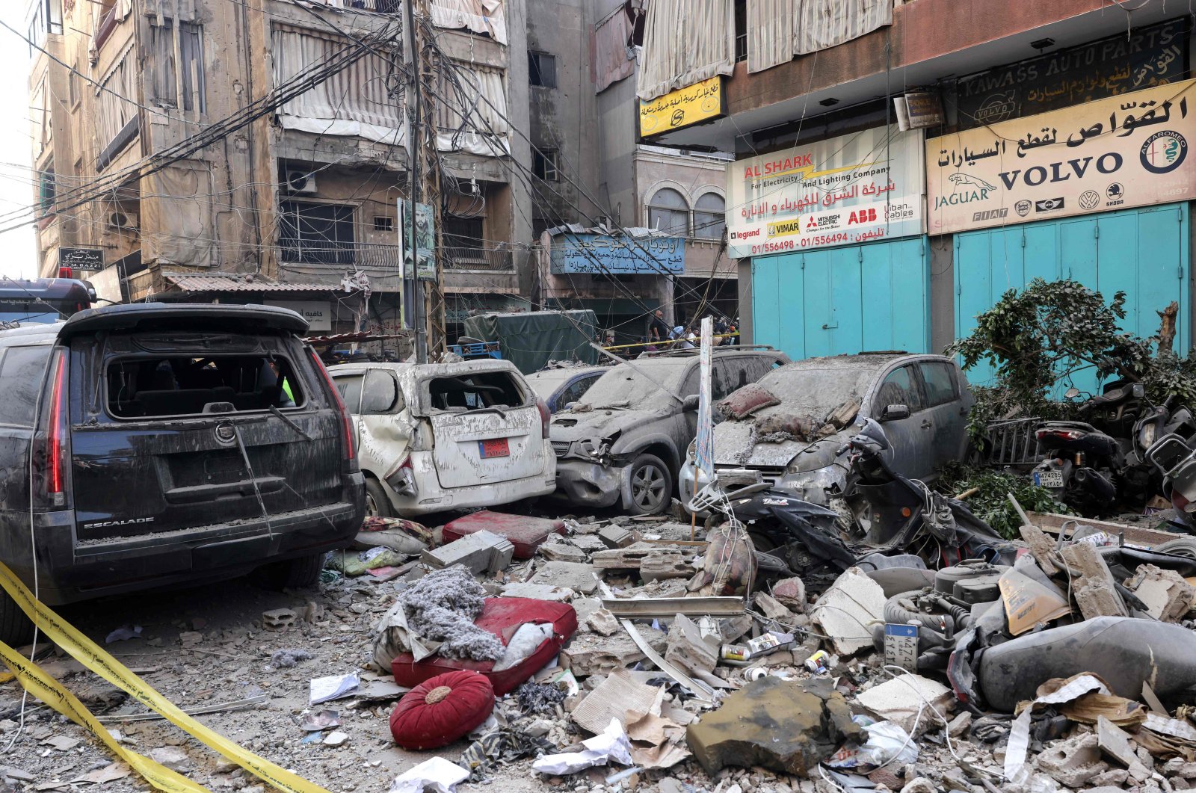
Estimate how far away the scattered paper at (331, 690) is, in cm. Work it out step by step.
Endpoints: (310, 692), (359, 683)
True span ≈ 25.8 cm
Span in the image = √((359 − 310)² + (692 − 683)²) = 50 px
Focal length ≈ 830 px
Distance = focal length × true span ÷ span in the image = 830 × 25.8 ÷ 50 = 428.3 cm
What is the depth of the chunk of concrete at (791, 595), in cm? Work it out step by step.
Endpoints: (795, 576), (795, 613)
True span ≈ 22.7 cm
Span in the image = 613 − 576 = 37 px
Distance = focal length × true span ÷ span in the image = 830 × 22.7 ÷ 37 = 509.2 cm
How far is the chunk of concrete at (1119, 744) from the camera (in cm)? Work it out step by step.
Endpoints: (1096, 728), (1137, 758)
True span ≈ 19.6 cm
Span in the image = √((1137 − 1096)² + (758 − 728)²) = 51 px
Distance = focal length × true span ÷ span in the image = 830 × 19.6 ÷ 51 = 319.0 cm
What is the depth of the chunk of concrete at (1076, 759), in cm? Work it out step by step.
Endpoints: (1036, 763), (1097, 742)
True span ≈ 24.7 cm
Span in the image = √((1097 − 1036)² + (763 − 742)²) = 65 px
Distance = focal length × true span ÷ span in the image = 830 × 24.7 ÷ 65 = 315.4 cm
